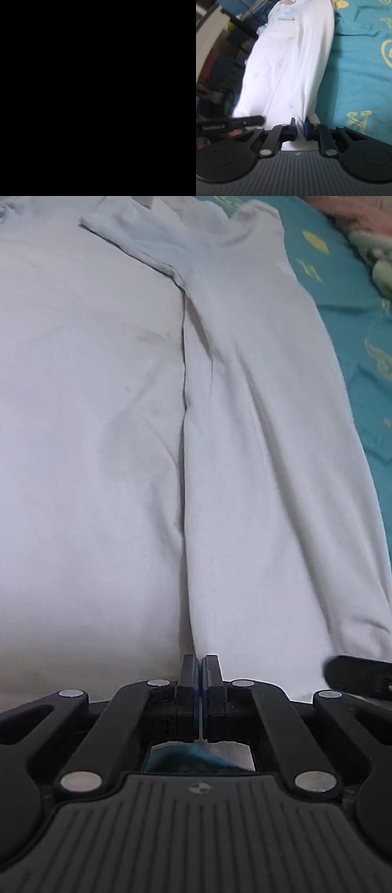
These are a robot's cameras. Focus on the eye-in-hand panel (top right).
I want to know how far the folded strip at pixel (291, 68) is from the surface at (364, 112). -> Roughly 190 millimetres
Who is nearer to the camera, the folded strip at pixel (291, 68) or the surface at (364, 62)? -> The surface at (364, 62)
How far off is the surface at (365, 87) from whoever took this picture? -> Roughly 165 millimetres
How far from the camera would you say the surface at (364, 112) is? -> Roughly 157 millimetres
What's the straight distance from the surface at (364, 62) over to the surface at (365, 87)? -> Roughly 51 millimetres
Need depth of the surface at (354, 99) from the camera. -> Roughly 172 millimetres
